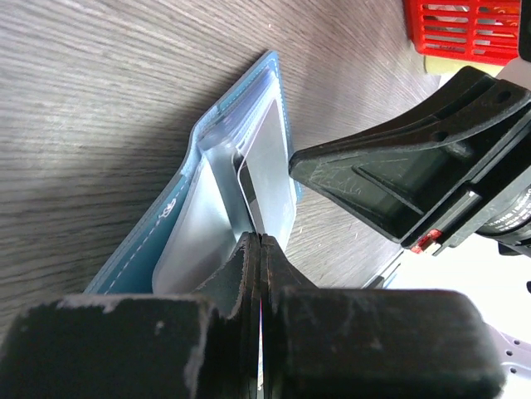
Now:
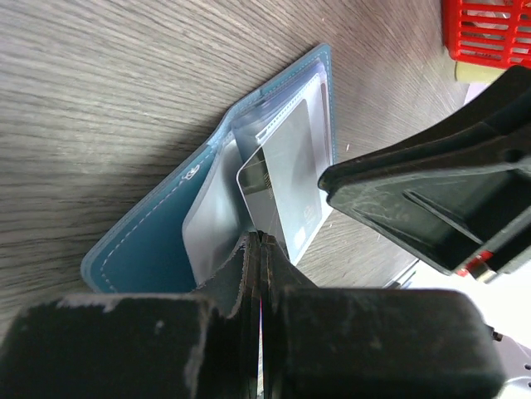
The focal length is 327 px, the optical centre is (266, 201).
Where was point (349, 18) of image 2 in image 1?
[300, 22]
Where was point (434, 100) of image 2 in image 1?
[404, 95]
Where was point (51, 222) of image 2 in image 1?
out of view
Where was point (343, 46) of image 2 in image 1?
[295, 51]
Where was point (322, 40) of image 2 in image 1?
[270, 46]
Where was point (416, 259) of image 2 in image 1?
[401, 251]
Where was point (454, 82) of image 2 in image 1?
[424, 75]
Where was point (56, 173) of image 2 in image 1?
out of view
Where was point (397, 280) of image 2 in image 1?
[381, 274]
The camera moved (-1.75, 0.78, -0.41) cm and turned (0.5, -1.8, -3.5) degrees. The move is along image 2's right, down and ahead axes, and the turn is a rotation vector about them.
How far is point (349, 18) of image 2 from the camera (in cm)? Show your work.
Same point in image 1: (300, 22)
Lens distortion: small
Corrected for the turn = (300, 22) rotated by (-0.5, 1.8, 3.5) degrees = (321, 28)
Shift in x = 321 - 349 = -28 px
Pixels from centre = 321 - 266 = 55 px
Depth = (focal length × move right - pixels from centre × move ahead) / shift = (327 × (-1.75) - 55 × (-0.41)) / (-28) = (-572.25 - (-22.55)) / (-28) = -549.7 / (-28) = 19.6 cm
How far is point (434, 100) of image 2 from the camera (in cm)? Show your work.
Same point in image 1: (404, 95)
Lens distortion: small
Corrected for the turn = (404, 95) rotated by (-0.5, 1.8, 3.5) degrees = (422, 106)
Shift in x = 422 - 434 = -12 px
Pixels from centre = 422 - 266 = 156 px
Depth = (focal length × move right - pixels from centre × move ahead) / shift = (327 × (-1.75) - 156 × (-0.41)) / (-12) = (-572.25 - (-63.96)) / (-12) = -508.29 / (-12) = 42.4 cm
